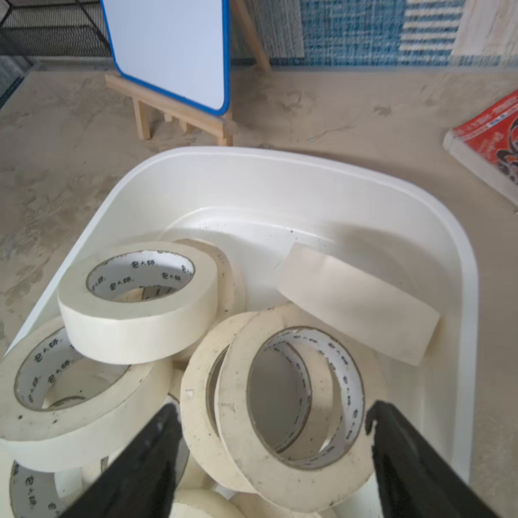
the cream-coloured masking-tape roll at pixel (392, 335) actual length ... 11.4 cm
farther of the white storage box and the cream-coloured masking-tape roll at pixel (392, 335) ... The white storage box
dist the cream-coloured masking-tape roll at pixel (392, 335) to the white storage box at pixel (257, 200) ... 20.2 cm
